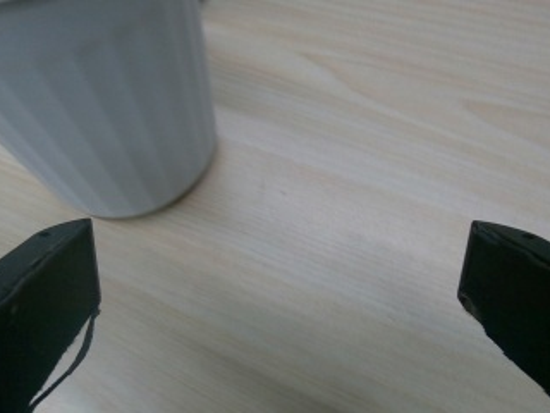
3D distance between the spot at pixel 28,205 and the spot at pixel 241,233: 9.9cm
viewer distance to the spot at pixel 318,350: 14.1cm
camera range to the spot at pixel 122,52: 9.6cm
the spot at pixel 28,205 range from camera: 16.3cm
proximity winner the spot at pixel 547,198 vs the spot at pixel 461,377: the spot at pixel 461,377
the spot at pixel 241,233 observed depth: 16.1cm
